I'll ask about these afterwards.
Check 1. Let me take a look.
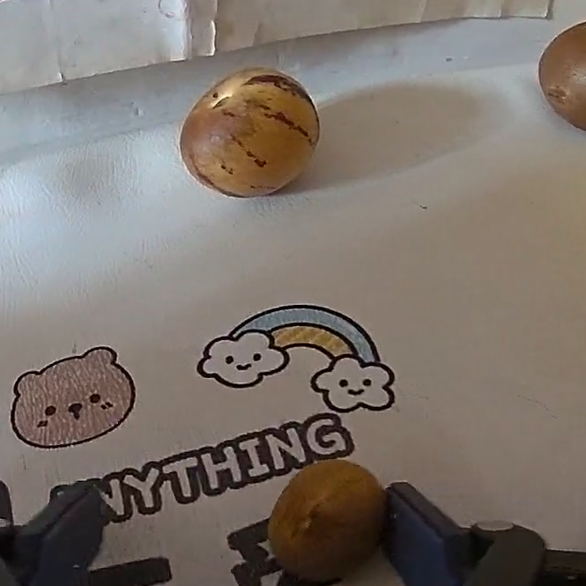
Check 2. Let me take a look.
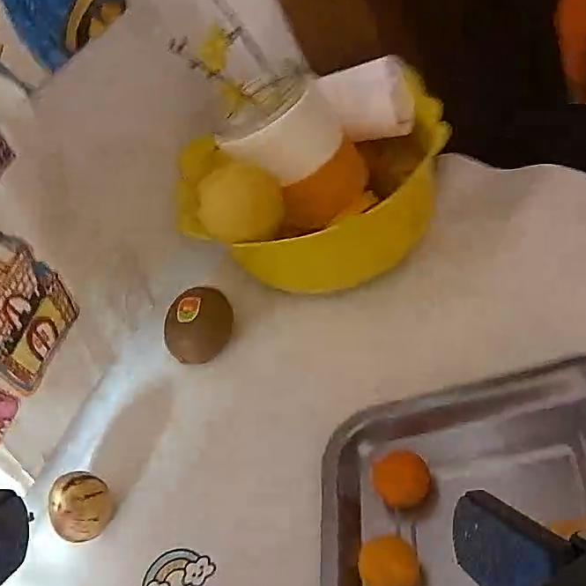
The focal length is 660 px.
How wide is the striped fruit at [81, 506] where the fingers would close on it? 47 mm
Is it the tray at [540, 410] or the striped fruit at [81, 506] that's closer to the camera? the tray
